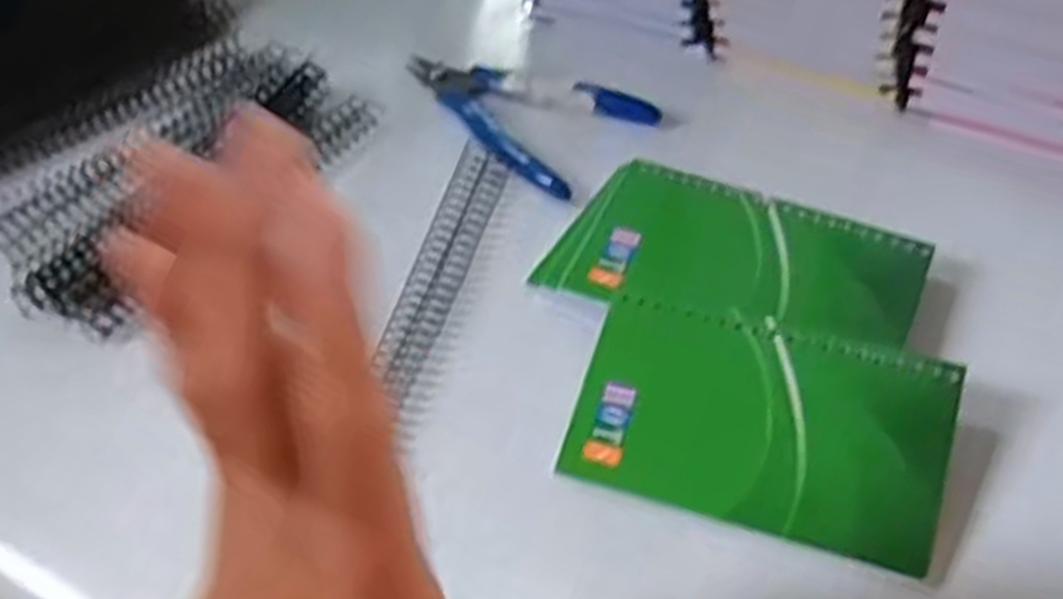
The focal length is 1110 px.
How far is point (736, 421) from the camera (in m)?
0.394
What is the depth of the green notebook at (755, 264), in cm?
44.2
